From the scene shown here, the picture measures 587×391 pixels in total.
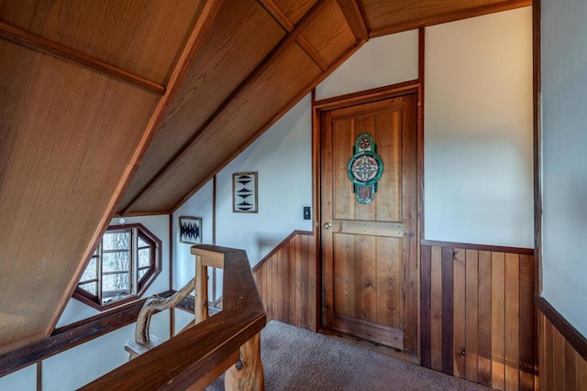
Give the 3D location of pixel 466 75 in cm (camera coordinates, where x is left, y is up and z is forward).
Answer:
(-113, 78, 174)

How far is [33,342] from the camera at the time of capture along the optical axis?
2307 millimetres

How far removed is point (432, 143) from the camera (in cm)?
183

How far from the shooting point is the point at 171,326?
3535mm

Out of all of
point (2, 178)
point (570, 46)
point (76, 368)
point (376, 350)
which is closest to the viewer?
point (570, 46)

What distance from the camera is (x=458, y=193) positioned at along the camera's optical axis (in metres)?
1.76

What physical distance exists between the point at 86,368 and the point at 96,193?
2.22 metres

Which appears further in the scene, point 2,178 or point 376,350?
point 376,350

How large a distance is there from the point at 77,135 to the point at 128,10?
26.6 inches

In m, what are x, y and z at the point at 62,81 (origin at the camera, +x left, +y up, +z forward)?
(1.02, 0.51, 1.18)

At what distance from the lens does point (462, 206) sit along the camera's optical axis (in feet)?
5.73

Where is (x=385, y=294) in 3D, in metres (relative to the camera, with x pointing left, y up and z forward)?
(-0.72, -0.78, 2.09)

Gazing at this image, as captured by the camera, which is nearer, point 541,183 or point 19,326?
point 541,183

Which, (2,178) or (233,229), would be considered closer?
(2,178)

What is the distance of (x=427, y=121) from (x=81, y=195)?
2.31 meters

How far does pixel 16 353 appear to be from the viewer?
2184 mm

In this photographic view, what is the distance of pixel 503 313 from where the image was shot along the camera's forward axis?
1633 mm

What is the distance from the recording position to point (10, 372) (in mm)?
2168

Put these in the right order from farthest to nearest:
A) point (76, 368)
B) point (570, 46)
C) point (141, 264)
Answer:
point (141, 264)
point (76, 368)
point (570, 46)

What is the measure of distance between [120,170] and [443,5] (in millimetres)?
2334

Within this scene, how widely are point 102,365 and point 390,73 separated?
3976 mm

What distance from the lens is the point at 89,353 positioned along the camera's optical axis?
8.99 feet

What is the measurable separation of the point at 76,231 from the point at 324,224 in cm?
182
